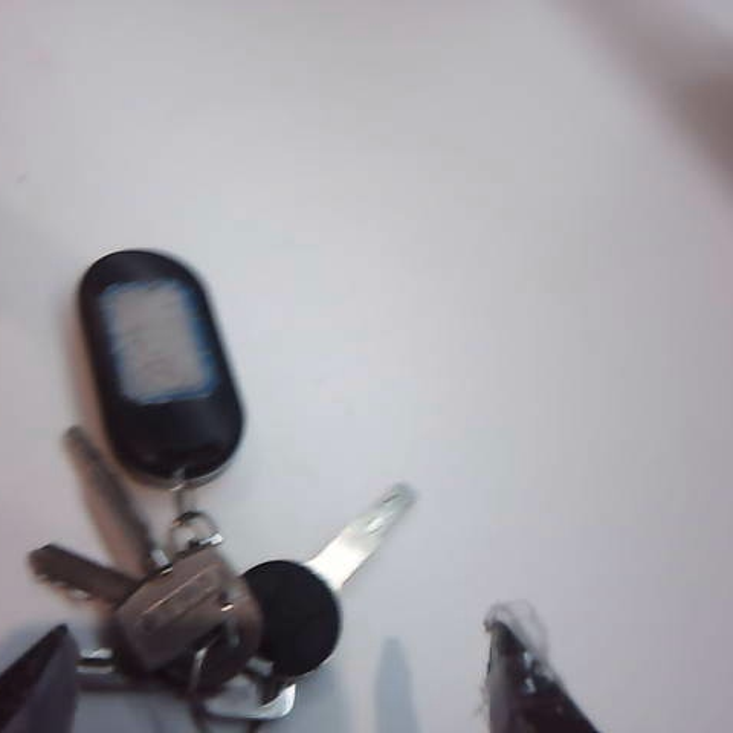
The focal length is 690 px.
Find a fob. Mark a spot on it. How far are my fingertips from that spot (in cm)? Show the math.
Where the fingertips would meet: at (287, 634), depth ≈ 9.6 cm
Fob: at (165, 385), depth ≈ 17.7 cm
Forward = object depth - fingertip depth = 17.7 - 9.6 = 8.1 cm
Right of the fingertips ≈ -3.9 cm
Down from the fingertips ≈ -3.2 cm
Total distance = √(forward² + right² + down²) = √(8.1² + (-3.9)² + (-3.2)²) = 9.5 cm
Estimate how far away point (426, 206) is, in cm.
26.1
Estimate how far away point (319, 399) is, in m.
0.203
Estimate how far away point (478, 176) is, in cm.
28.1
